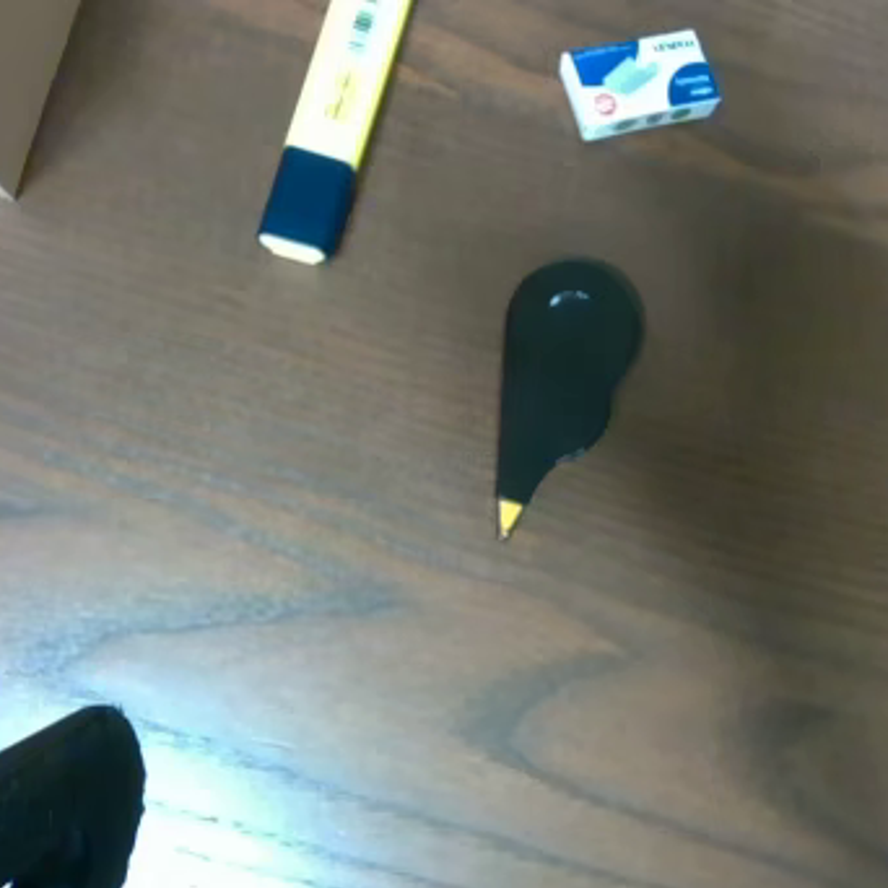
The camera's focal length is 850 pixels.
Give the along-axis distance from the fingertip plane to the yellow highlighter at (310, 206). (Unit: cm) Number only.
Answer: 21.6
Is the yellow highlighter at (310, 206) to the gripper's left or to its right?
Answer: left
